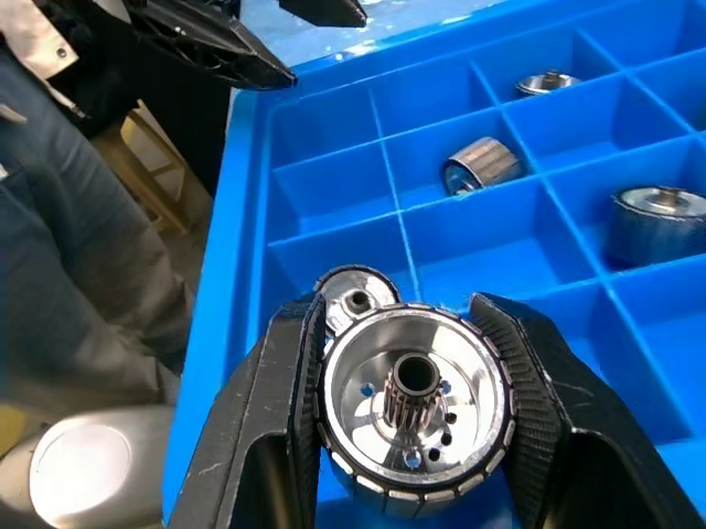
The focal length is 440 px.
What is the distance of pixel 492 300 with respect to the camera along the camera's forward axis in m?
0.093

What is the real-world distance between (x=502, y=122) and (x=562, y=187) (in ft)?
0.146

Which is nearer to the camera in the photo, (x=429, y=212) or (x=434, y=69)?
(x=429, y=212)

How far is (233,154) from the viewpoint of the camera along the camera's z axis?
0.196 m

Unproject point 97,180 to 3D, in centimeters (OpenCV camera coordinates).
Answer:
(-35.9, -12.6, 60.9)

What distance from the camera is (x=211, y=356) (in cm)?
12.8

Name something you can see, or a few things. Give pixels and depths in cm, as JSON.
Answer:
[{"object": "metal roller", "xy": [414, 413], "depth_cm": 7.3}]

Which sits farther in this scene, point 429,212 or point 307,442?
point 429,212

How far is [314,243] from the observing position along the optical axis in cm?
17.6

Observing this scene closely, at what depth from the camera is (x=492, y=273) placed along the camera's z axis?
18.0 centimetres

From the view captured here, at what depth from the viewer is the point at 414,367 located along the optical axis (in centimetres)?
7.8

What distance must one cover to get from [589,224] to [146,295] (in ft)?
2.422

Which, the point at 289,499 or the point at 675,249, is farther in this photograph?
the point at 675,249

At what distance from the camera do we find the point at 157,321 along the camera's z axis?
0.799 metres

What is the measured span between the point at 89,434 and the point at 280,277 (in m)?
0.238

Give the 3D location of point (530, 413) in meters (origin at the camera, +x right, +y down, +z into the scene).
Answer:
(0.028, 0.023, 0.069)

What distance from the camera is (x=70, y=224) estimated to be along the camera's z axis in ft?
1.903

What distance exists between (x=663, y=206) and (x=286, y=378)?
15.5 cm
